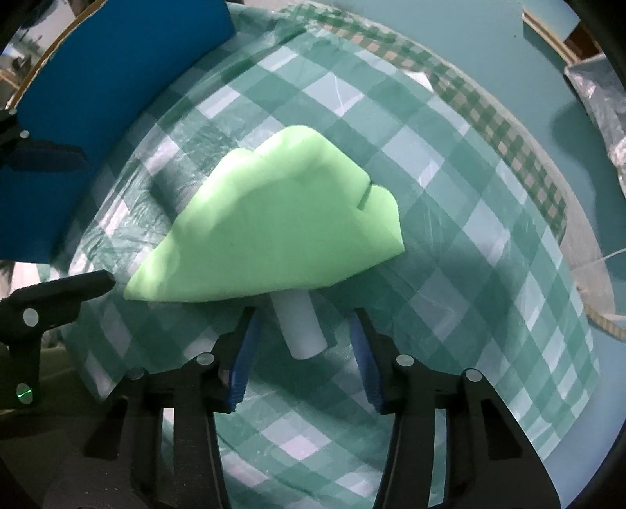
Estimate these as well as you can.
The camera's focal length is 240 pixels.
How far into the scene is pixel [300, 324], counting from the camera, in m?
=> 0.116 m
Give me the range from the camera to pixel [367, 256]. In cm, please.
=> 10.7 cm
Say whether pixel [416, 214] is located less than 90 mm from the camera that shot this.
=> no
